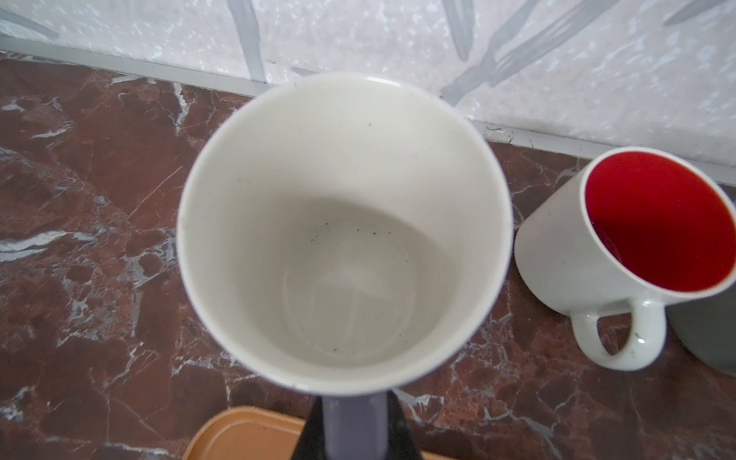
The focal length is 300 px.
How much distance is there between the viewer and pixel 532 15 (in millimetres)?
235

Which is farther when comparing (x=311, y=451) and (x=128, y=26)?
(x=128, y=26)

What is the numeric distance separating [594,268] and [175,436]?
0.895ft

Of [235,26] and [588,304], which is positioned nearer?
[588,304]

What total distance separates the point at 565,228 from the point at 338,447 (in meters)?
0.177

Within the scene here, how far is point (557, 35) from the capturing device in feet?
0.801

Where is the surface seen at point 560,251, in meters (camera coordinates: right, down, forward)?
(0.117, 0.013, 0.189)

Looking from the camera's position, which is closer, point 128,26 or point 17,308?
point 17,308

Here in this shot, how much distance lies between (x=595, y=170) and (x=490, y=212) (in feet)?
0.504

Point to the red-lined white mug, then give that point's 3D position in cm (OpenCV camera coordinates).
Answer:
(605, 261), at (12.4, 1.5, 16.4)

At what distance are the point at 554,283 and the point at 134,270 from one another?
1.013ft

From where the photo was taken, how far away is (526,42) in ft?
0.827

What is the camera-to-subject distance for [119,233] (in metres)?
0.237

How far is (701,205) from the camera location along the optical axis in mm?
185

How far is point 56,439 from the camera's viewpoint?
0.182 m

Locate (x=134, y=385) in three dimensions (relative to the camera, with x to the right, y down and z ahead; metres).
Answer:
(-0.162, 0.101, 0.197)

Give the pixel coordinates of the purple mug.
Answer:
(343, 234)

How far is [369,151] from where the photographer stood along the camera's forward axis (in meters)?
0.111

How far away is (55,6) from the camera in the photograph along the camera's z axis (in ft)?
0.979
